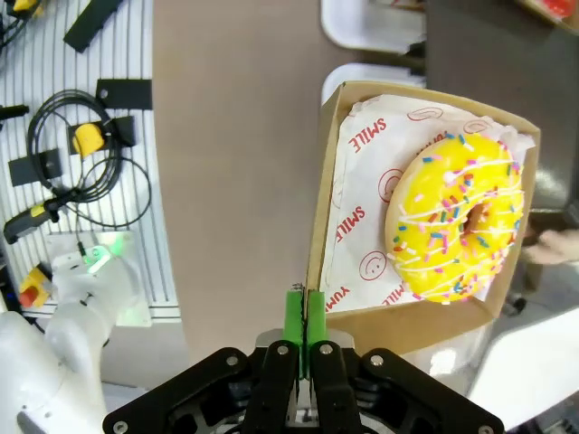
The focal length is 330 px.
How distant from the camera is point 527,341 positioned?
73.3cm

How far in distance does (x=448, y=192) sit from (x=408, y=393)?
10.6 cm

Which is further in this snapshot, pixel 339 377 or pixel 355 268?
pixel 355 268

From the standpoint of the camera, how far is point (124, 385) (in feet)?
5.653

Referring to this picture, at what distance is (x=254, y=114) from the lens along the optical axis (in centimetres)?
44.7

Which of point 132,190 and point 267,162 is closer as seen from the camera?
point 267,162

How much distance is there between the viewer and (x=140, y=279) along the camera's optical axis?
2.175 feet

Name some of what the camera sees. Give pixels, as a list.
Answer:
- cardboard box (327, 193)
- yellow sprinkled donut (454, 218)

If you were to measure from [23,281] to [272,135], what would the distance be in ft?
2.178

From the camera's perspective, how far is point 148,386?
5.692 feet

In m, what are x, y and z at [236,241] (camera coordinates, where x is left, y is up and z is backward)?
(0.084, -0.027, -0.510)

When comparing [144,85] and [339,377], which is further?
[144,85]

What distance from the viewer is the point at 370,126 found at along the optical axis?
156 millimetres

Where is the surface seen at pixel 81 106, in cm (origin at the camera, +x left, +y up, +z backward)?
(40.7, 23.2, -52.1)

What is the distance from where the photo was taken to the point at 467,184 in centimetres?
15.5

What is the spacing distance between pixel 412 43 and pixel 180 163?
38.3 centimetres

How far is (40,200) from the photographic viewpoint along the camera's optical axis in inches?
22.47

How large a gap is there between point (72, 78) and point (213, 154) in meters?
0.380
